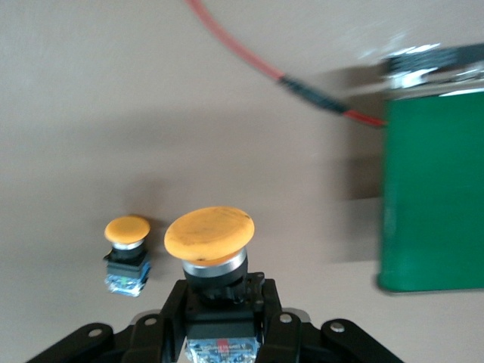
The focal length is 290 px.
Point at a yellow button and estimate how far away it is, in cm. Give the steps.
Location: (210, 234)
Edge pixels: (165, 242), (253, 226)
Size in the image = √((253 − 165)² + (242 − 226)²) = 89 px
Actual size ≈ 4.1 cm
Depth = focal length × actual size / size in the image = 290 × 4.1 / 89 = 13.4 cm
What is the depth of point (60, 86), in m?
0.249
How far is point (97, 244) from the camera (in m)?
0.311
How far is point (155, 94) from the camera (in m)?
0.248
